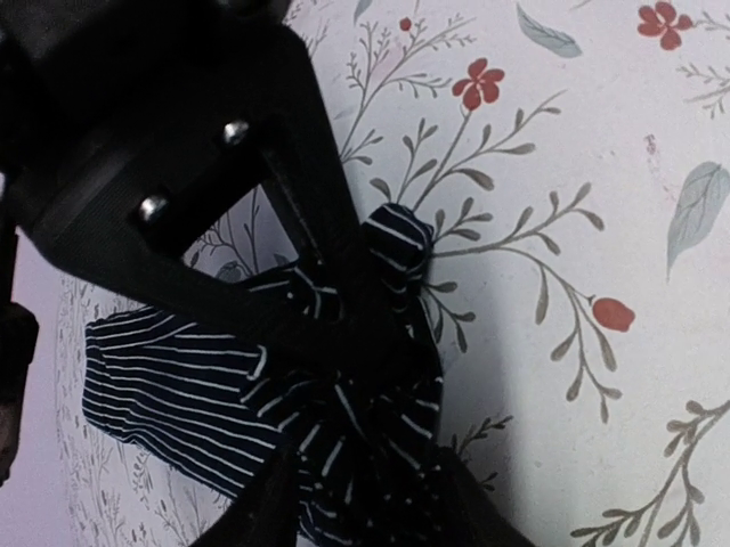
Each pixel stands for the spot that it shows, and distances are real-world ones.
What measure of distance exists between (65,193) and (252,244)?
0.108 m

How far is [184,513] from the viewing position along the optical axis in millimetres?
167

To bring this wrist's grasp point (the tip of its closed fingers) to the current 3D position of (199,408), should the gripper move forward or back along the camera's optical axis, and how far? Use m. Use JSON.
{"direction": "forward", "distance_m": 0.064}

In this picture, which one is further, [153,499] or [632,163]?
[153,499]

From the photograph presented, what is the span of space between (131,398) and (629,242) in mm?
244

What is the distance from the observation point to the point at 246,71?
67 millimetres

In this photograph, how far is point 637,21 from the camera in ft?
0.257

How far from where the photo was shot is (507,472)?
0.277 feet

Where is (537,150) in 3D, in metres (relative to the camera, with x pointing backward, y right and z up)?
(-0.094, 0.047, 0.032)

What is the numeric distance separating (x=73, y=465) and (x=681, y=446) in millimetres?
523

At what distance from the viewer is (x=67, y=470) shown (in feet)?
1.138

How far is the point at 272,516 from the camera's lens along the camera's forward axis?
6.5 centimetres

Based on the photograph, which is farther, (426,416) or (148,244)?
(426,416)

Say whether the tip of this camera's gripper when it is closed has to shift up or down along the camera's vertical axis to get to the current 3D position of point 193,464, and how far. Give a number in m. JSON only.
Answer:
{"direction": "down", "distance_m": 0.041}

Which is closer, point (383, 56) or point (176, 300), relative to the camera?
point (176, 300)

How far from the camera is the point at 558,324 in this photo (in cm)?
8.5

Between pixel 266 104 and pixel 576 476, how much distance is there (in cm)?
10.8

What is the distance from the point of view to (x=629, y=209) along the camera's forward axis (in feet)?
0.255

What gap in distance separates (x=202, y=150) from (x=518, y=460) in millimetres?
99

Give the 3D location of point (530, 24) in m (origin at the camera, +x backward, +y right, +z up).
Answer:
(-0.100, 0.054, 0.078)

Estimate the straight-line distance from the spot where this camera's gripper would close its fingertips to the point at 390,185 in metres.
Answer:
0.084

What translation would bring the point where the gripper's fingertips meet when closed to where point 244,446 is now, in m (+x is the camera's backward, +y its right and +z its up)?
(-0.043, -0.046, -0.018)

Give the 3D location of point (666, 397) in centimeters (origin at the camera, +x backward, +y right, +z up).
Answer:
(-6.5, 6.8, -2.9)

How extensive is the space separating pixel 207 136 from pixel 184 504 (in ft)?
0.639

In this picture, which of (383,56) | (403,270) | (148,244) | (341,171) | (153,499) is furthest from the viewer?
(153,499)

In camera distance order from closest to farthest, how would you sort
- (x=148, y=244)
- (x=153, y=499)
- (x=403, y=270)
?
1. (x=148, y=244)
2. (x=403, y=270)
3. (x=153, y=499)

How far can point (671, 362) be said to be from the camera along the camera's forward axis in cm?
6.6
